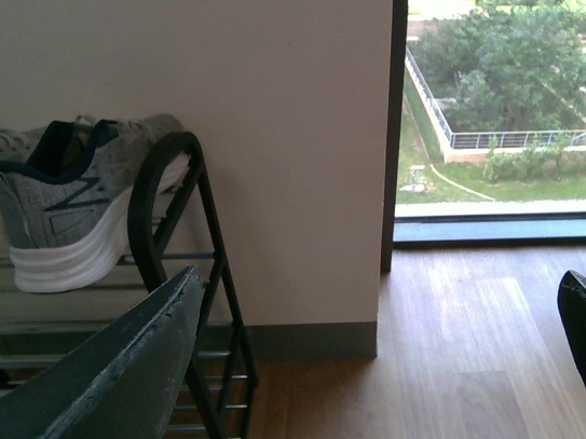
How far in the gripper's pointing direction does the end sneaker seen at (77, 202) lie beyond the fingertips (centimetres)?
21.8 cm
How big is the sideways gap from the hand to the end sneaker seen at (77, 202), and which way (centimetres)?
left: 22.8 cm
